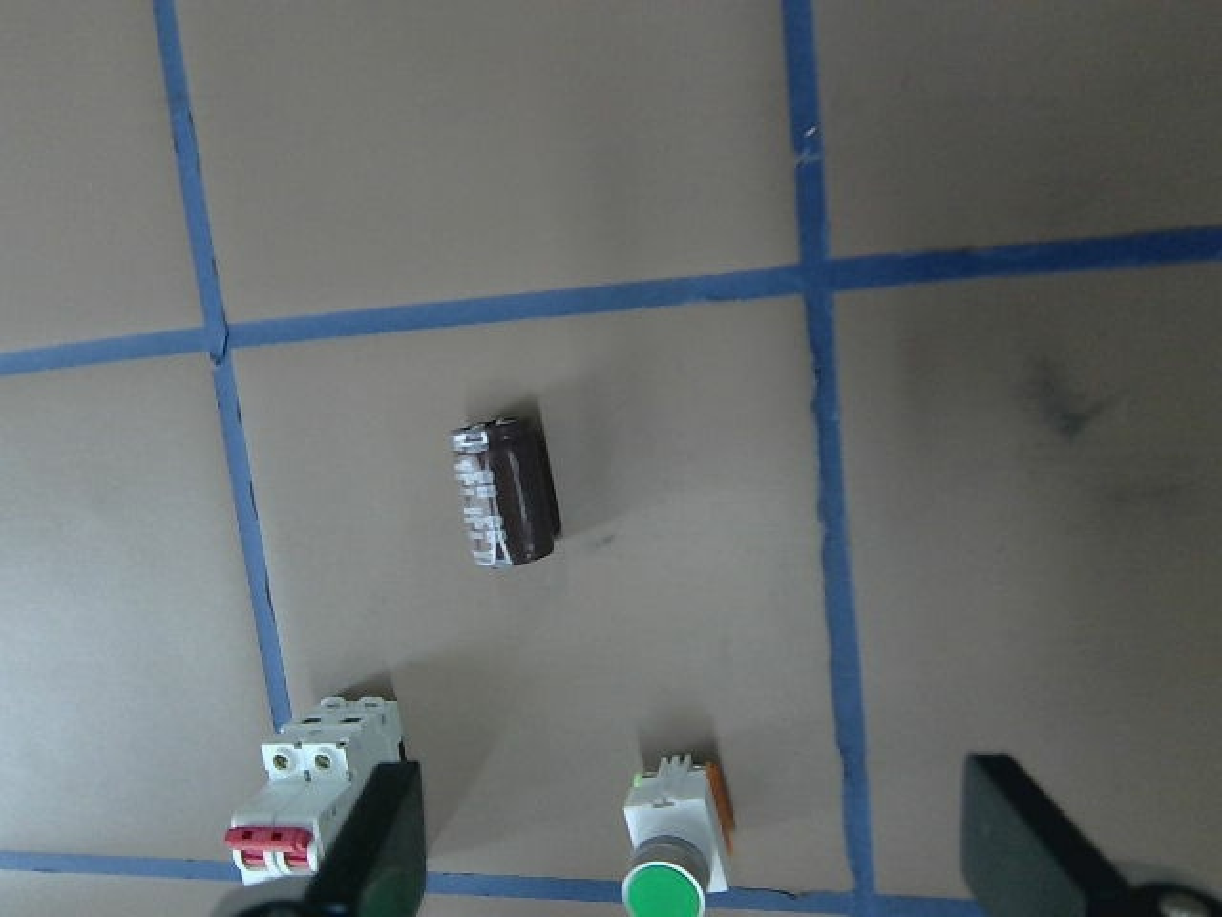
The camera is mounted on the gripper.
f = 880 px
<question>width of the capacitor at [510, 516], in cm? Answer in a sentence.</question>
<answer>To fit around the capacitor at [510, 516], the fingers should spread 3.1cm.</answer>
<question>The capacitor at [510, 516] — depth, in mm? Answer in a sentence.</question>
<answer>The capacitor at [510, 516] lies at roughly 303mm from the camera.</answer>
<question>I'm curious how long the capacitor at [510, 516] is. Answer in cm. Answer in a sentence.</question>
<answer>Measured along its longest side, the capacitor at [510, 516] is about 5.0cm.</answer>
